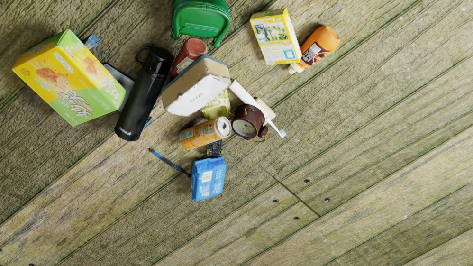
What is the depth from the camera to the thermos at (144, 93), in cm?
107.6
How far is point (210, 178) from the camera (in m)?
1.254
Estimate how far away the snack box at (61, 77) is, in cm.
102.0
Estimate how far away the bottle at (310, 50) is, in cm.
108.2
